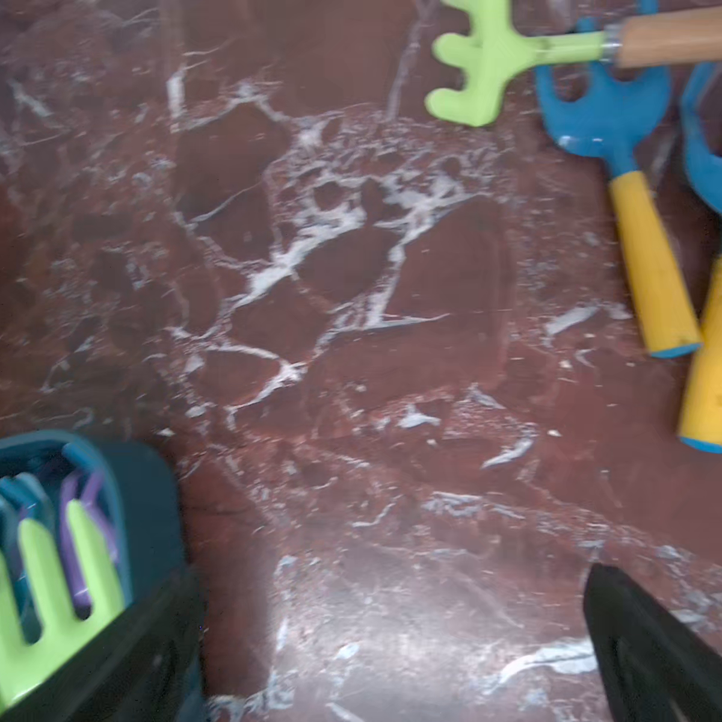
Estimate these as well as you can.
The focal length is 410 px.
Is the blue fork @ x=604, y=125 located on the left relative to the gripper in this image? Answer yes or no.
no
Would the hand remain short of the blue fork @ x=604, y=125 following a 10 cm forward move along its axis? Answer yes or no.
yes
